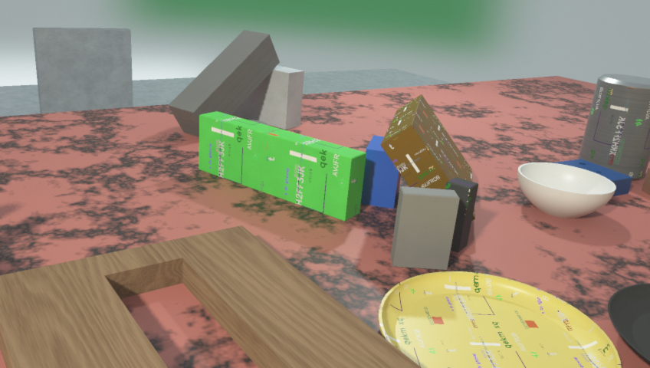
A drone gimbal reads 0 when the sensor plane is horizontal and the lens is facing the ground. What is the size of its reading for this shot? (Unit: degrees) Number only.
70
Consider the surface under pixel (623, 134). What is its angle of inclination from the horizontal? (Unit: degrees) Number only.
90
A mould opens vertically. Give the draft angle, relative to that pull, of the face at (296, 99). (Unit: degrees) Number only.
0
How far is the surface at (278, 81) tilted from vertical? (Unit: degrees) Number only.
0
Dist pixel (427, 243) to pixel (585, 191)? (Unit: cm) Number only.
24.2
